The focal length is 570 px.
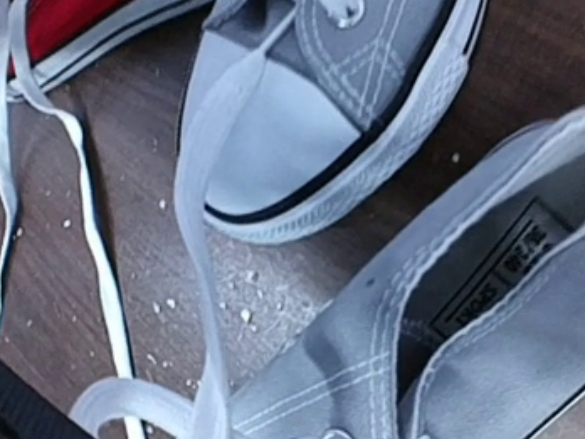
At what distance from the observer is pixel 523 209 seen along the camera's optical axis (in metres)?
0.145

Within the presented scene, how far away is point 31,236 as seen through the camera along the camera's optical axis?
30.0 cm

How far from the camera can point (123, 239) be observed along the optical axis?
25.5 cm

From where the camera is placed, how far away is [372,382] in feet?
0.402

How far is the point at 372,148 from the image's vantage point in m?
0.156

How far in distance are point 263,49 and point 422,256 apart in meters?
0.080

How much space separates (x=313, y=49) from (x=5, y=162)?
0.225 meters

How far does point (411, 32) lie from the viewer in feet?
0.471

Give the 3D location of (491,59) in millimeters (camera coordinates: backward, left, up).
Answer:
(-166, -61, 51)

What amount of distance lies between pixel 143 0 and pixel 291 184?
0.368ft

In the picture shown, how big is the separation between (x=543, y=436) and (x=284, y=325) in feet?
0.327

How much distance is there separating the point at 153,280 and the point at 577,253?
0.183 metres

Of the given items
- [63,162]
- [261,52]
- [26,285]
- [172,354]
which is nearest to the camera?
[261,52]

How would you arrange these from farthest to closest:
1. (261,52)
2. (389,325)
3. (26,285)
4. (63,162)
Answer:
(26,285) > (63,162) > (261,52) > (389,325)

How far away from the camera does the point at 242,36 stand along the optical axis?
16.4 cm

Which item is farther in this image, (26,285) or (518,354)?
(26,285)

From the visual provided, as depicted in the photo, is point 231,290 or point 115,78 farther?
point 115,78

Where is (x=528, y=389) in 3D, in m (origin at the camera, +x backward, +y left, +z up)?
(-0.128, -0.058, -0.042)

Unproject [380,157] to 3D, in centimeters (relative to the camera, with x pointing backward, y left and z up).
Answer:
(-15.9, -2.5, 1.8)

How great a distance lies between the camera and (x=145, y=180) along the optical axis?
24.7cm

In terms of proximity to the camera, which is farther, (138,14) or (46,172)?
(46,172)

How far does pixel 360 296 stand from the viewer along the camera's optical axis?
12.7cm

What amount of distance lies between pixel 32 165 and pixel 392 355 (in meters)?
0.252
